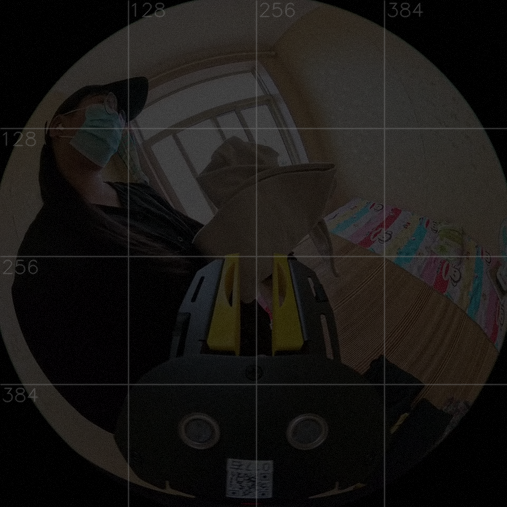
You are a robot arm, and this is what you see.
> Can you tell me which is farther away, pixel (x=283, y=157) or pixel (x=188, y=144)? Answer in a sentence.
I think pixel (x=283, y=157).
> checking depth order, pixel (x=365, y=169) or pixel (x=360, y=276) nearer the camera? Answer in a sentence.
Pixel (x=360, y=276) is closer.
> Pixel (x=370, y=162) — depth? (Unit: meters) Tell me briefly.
Looks like 1.08 metres.
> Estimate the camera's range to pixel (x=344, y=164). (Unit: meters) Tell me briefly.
1.43 metres, roughly.
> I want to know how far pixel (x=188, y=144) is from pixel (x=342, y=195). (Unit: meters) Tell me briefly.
approx 2.17 metres
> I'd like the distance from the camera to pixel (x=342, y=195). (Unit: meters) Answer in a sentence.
The depth is 1.78 metres.
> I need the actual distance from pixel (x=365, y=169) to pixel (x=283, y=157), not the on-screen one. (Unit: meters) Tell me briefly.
Around 1.11 metres.
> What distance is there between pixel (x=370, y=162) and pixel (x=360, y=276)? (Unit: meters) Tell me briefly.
Around 1.32 metres, point to point.
